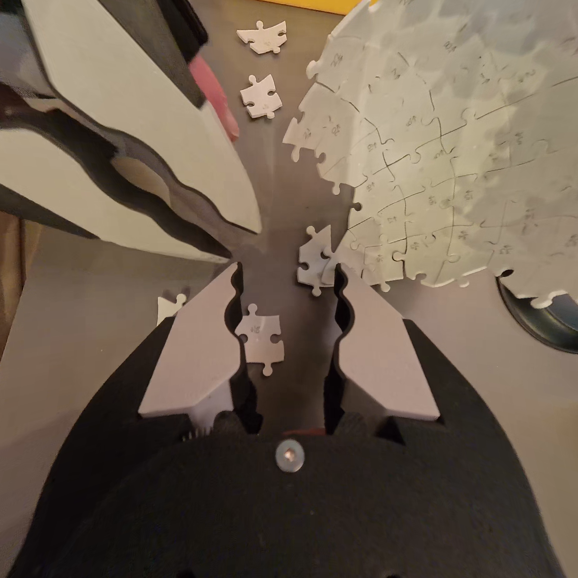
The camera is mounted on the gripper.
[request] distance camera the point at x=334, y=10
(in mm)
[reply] It's roughly 204 mm from the lens.
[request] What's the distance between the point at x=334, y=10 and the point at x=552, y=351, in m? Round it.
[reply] Around 0.31 m.
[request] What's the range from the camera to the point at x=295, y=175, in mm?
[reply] Somewhere near 172 mm.
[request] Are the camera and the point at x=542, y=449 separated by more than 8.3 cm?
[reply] Yes
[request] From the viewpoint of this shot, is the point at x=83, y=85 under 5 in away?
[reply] Yes
